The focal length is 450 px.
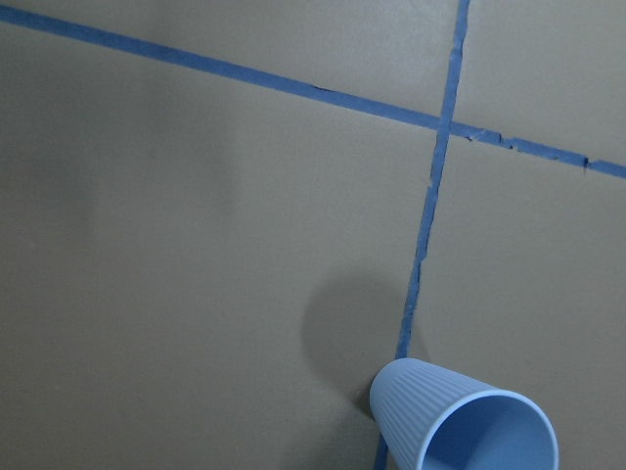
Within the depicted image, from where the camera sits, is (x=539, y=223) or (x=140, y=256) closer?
(x=140, y=256)

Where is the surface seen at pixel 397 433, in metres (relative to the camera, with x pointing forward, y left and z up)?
(0.268, -0.050, -0.115)

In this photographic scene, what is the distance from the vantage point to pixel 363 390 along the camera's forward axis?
33.6 centimetres

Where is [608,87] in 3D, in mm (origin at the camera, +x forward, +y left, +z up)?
(372, -243, 123)

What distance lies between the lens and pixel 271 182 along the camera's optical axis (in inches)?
12.53

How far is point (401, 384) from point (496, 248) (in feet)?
0.45

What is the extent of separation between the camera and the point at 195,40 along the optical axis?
30.5 centimetres

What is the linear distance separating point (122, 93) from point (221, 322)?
16.5 cm

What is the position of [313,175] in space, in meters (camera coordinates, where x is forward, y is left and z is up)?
(0.324, 0.000, 0.044)

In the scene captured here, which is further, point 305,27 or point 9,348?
point 305,27

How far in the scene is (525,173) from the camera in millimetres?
359

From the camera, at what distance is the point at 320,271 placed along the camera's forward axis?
327mm

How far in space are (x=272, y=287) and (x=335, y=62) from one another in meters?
0.17

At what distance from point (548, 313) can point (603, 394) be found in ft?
0.29

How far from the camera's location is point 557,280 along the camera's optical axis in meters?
0.37

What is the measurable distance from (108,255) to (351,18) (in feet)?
0.77

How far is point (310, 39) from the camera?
1.054 ft

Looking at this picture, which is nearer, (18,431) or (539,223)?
(18,431)

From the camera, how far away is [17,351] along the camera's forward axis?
0.29 meters

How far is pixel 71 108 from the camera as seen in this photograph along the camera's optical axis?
0.954 ft

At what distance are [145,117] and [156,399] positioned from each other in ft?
0.62
